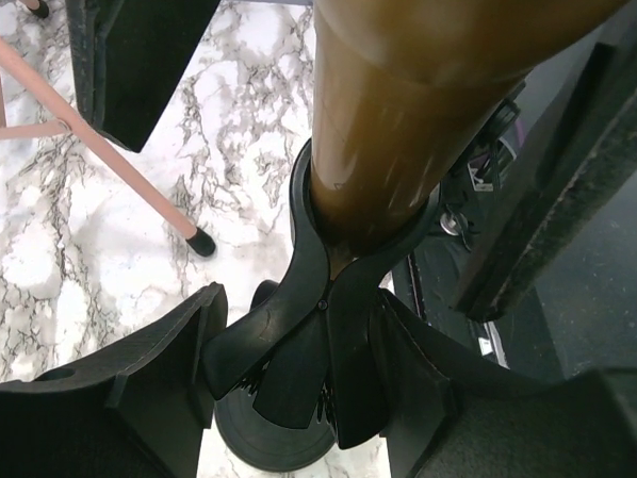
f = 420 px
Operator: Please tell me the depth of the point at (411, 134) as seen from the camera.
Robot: 0.080 m
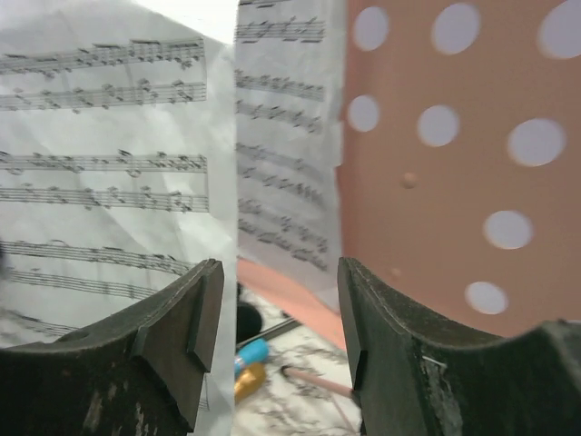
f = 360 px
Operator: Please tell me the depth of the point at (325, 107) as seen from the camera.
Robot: 0.204 m
